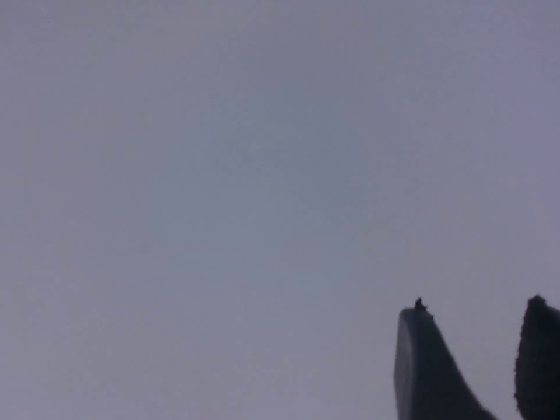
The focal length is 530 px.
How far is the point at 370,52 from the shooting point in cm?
33.5

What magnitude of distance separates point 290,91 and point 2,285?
8.91 inches

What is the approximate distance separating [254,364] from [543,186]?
0.698 feet

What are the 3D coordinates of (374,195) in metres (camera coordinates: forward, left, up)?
(0.336, -0.060, 0.009)

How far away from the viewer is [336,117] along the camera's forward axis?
13.24 inches

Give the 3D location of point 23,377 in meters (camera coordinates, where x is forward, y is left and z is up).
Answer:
(0.344, 0.169, -0.110)

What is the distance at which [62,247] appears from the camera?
342 mm

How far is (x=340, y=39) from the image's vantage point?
0.34 meters

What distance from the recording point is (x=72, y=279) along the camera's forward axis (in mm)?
342

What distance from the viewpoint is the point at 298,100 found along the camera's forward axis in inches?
13.26

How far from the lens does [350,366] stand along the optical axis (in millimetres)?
336

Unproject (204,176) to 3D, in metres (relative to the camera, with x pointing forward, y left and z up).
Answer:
(0.339, 0.049, 0.022)

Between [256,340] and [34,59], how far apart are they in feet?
0.76

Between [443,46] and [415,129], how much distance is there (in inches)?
2.10

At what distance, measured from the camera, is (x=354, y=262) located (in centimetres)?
33.7

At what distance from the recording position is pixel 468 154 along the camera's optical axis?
1.096 feet

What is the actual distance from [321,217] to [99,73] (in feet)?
0.56

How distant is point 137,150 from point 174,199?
0.04 meters
